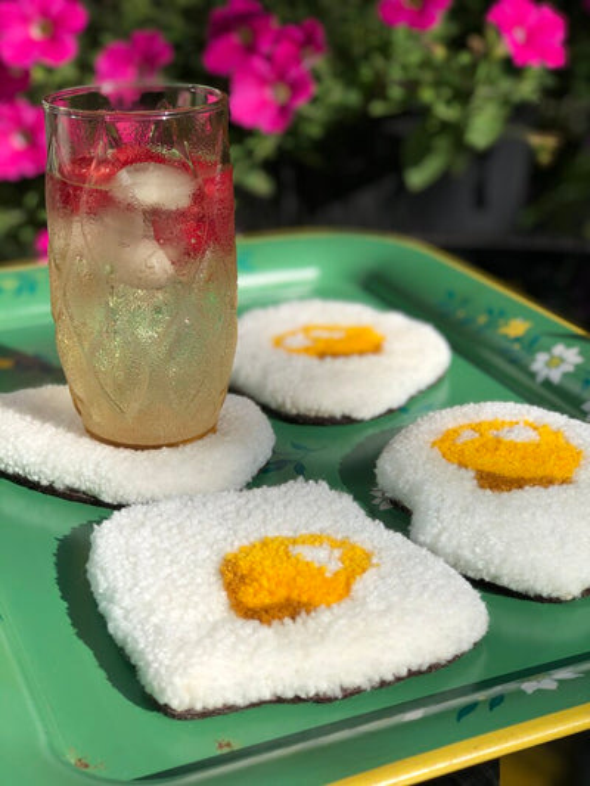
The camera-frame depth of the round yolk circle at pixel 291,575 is 53.0 centimetres.
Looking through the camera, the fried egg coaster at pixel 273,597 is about 52.2 centimetres away.
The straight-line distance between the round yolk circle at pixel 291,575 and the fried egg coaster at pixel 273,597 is 1.1 centimetres.
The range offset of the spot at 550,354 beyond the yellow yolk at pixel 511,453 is 11.3 centimetres.
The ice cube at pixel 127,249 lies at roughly 58.0 centimetres from the camera.
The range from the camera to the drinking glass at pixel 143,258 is 58.2 centimetres.
